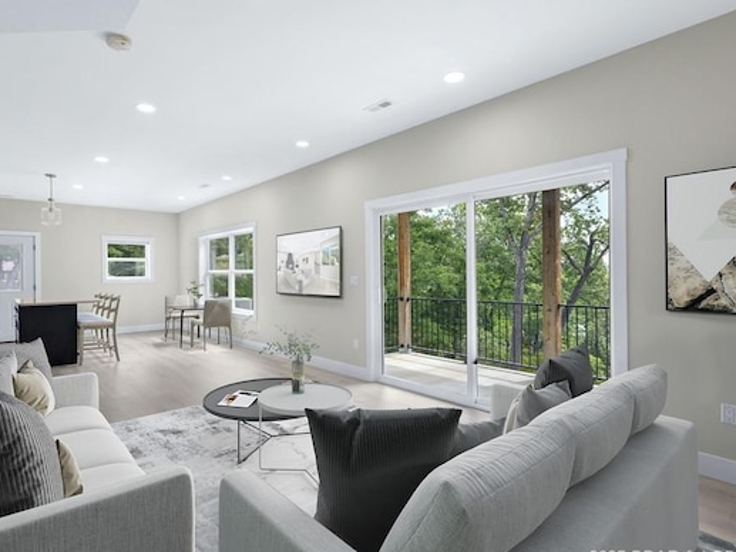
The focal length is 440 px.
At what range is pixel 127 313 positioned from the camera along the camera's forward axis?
885 centimetres

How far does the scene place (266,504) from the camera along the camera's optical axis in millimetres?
1204

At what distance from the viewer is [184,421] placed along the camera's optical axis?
139 inches

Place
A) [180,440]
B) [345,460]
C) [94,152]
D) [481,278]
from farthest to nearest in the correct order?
[94,152] → [481,278] → [180,440] → [345,460]

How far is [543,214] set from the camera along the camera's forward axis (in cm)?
383

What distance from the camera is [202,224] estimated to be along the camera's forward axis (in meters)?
8.63

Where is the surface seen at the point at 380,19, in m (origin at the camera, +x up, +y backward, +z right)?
(1.50, -2.56, 0.07)

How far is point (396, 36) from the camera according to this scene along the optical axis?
2748mm

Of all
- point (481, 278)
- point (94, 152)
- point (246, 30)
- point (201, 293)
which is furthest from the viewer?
point (201, 293)

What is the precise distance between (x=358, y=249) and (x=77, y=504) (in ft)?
13.7

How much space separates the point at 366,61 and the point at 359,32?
1.29 feet

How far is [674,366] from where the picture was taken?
293cm

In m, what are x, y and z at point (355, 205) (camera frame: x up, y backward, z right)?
(0.84, -5.23, -0.17)

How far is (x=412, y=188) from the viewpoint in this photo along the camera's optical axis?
4.57 m

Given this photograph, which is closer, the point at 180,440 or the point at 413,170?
the point at 180,440

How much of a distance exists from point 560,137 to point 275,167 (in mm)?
3723

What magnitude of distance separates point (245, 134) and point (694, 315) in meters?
4.08

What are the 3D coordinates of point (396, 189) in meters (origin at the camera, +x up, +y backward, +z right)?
(0.93, -4.73, 0.29)

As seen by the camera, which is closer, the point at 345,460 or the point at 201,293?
the point at 345,460

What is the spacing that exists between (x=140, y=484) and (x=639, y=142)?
3416 millimetres

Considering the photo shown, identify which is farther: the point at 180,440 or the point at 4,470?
the point at 180,440

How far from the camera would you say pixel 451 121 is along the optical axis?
4.18 metres

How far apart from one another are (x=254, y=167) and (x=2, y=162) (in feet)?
10.3
